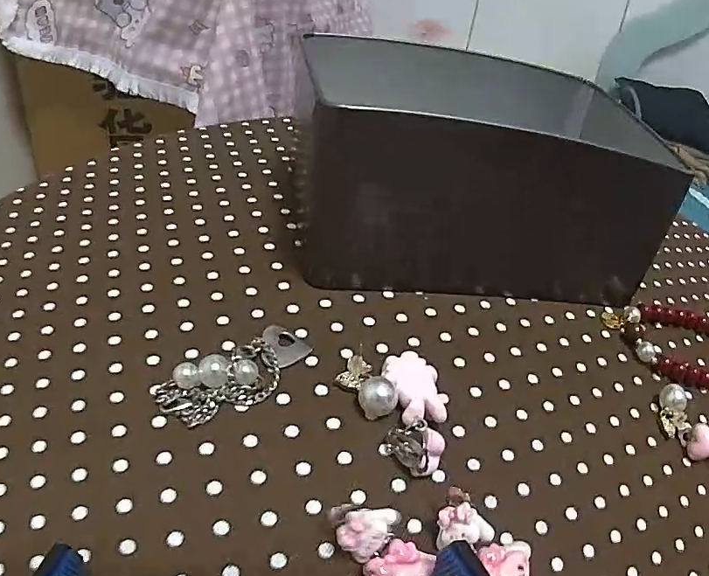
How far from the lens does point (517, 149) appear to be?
0.164 m

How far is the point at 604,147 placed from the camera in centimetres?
16.6

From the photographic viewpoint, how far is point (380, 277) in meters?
0.193

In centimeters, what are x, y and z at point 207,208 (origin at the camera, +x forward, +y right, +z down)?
(22.6, -6.1, -3.6)

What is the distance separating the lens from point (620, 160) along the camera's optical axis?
0.169 meters

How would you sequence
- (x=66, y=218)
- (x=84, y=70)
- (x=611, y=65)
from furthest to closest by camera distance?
(x=611, y=65), (x=84, y=70), (x=66, y=218)

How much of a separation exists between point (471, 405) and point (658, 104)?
1.374 m

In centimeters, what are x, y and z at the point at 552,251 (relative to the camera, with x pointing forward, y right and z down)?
(19.4, 7.4, -1.6)

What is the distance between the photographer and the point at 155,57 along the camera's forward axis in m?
0.711

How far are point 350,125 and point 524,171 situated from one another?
0.194 feet

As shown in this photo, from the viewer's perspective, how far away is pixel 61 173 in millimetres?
242

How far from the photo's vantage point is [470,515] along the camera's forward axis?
0.121m

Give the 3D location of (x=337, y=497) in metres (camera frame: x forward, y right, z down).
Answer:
(0.131, -0.003, 0.053)

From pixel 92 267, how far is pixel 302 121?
97mm

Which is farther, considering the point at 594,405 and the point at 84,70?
the point at 84,70

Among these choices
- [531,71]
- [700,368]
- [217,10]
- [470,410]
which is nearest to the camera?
[470,410]

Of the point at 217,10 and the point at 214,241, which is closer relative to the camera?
the point at 214,241

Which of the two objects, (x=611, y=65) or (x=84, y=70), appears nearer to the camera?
(x=84, y=70)

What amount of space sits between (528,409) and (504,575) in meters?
0.061

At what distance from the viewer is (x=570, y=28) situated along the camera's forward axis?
1324 millimetres

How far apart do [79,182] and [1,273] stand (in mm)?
72

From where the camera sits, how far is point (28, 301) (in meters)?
0.171

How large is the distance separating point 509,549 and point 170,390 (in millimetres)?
104
